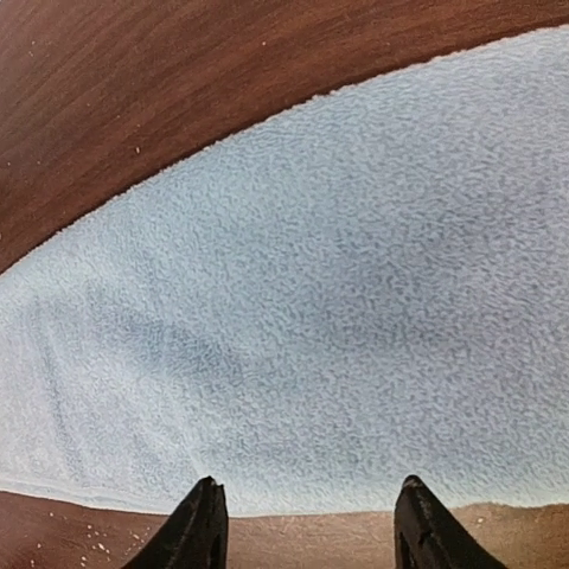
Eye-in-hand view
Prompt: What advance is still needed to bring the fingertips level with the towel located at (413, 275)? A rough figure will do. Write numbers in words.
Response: fifty-five millimetres

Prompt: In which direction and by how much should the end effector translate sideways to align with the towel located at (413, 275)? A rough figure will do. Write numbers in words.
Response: right thirty-four millimetres

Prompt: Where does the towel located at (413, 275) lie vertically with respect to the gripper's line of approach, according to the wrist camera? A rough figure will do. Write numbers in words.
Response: up thirty-eight millimetres

